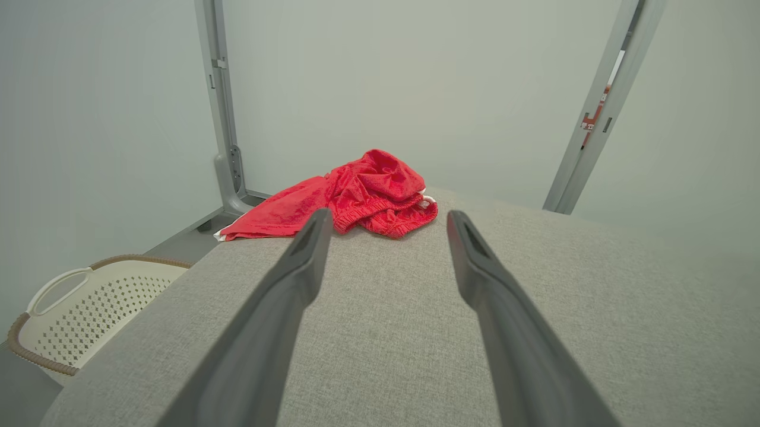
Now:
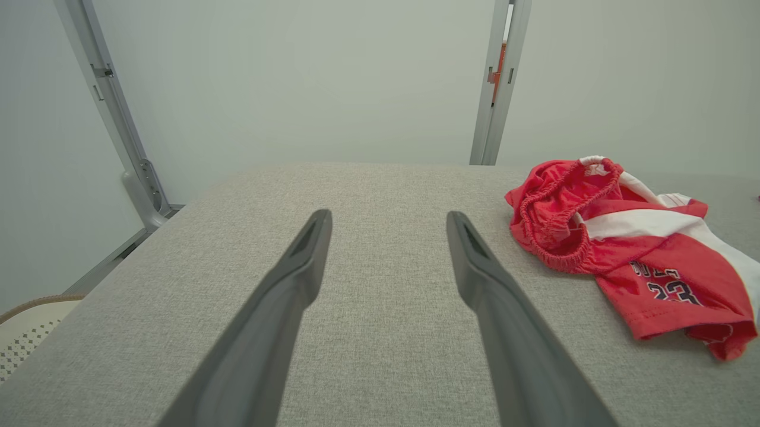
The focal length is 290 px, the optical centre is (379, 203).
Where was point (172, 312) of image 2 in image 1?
hidden
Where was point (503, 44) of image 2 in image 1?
[607, 88]
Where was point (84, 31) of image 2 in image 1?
[209, 25]
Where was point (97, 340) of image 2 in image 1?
[206, 316]
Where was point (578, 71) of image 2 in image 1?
[685, 130]
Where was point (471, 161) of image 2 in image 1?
[546, 203]
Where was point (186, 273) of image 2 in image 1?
hidden
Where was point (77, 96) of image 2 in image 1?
[194, 82]
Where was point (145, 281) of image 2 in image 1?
[248, 269]
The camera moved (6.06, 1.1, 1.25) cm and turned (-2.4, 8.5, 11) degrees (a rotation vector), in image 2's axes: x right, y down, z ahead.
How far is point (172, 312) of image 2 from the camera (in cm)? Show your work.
Same point in image 1: hidden, so can't triangulate
Depth ≈ 24.4 cm
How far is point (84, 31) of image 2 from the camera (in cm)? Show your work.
Same point in image 1: (209, 25)
Lens distortion: too large to triangulate
Depth ≈ 65.0 cm
